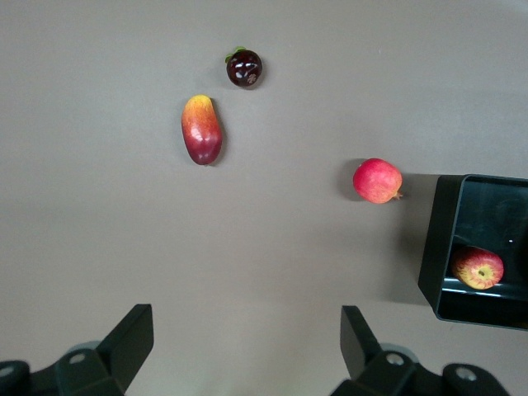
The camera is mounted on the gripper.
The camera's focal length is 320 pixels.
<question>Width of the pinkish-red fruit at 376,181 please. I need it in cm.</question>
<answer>8.0 cm.</answer>
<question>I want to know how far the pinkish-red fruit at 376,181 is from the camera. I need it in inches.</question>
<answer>20.6 in.</answer>
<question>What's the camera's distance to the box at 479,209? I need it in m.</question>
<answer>0.584 m.</answer>
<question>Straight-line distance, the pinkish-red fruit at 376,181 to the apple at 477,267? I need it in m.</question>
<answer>0.229 m.</answer>
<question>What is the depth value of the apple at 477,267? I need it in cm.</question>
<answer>53.7 cm.</answer>
